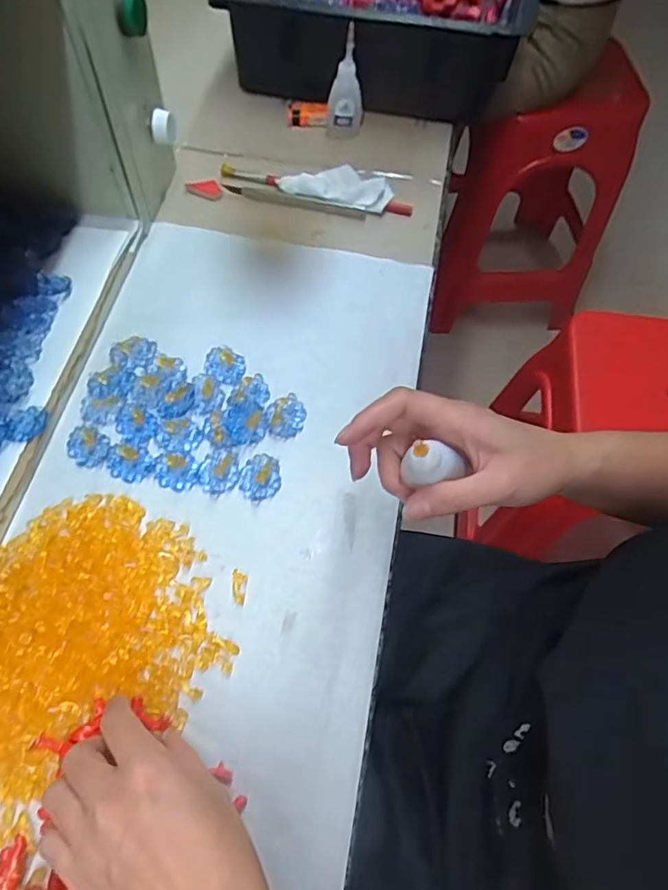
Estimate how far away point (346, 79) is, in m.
0.531
